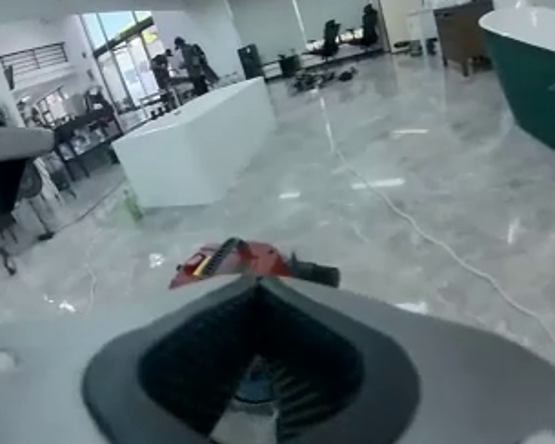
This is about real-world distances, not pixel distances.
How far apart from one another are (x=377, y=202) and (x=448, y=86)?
199.5 centimetres

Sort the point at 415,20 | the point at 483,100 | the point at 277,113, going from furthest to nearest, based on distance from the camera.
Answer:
the point at 415,20 → the point at 277,113 → the point at 483,100

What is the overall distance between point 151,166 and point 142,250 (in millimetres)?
585

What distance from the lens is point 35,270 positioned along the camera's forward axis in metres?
1.665

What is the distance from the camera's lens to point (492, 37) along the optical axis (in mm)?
1141

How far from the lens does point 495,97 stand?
1762mm

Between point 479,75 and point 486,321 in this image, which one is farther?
point 479,75

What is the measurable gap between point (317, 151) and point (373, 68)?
3189mm

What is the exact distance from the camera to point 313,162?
1.858m

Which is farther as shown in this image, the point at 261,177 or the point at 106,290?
the point at 261,177

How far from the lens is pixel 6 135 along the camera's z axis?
0.571ft

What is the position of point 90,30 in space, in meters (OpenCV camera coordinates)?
(-4.074, -3.849, 4.096)

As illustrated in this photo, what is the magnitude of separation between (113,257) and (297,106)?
274.6cm

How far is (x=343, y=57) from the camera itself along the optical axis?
554.4cm

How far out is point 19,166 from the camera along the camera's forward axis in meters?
0.206

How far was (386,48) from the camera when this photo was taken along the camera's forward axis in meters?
5.056

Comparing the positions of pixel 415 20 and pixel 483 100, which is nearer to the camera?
pixel 483 100

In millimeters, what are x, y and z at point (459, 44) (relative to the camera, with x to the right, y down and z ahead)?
(2097, -1822, 2310)

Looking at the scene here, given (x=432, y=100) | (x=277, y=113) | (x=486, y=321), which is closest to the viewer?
(x=486, y=321)

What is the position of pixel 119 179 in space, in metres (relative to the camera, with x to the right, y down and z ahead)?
(-1.846, -0.421, 2.897)

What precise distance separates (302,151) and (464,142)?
113.0cm

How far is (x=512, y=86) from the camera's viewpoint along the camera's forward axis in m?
1.189

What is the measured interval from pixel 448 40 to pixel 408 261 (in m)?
3.126
